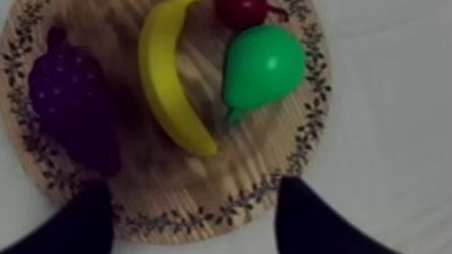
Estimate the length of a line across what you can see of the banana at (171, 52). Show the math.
Physical span: about 12.7 cm
Opposite edges: (166, 0), (182, 148)
Span in pixels = sqrt((182 - 166)^2 + (148 - 0)^2) = 149 px
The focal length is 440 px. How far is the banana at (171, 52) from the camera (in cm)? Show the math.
Distance = focal length * physical span / span in pixels = 440 * 12.7 / 149 = 37.5 cm
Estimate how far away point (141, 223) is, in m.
0.37
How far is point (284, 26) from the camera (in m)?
0.40
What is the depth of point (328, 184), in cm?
41.9
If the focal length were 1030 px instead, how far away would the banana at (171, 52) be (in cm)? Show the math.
Distance = focal length * physical span / span in pixels = 1030 * 12.7 / 149 = 87.8 cm
